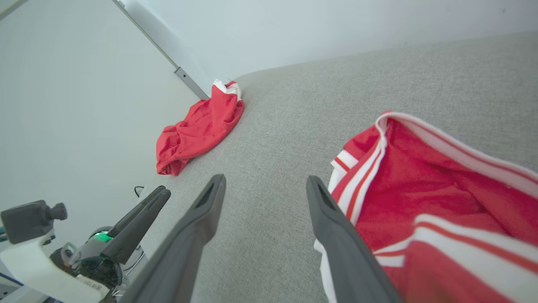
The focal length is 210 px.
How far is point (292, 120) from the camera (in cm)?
30.8
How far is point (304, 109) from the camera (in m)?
0.311
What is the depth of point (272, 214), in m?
0.235
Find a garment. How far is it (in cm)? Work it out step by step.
Position in the image: (187, 139)
Edges: (157, 168), (240, 90)
Size in the image = √((240 - 157)² + (168 - 90)²) = 114 px
Actual size ≈ 22.0 cm
Depth = focal length × actual size / size in the image = 210 × 22.0 / 114 = 40.5 cm
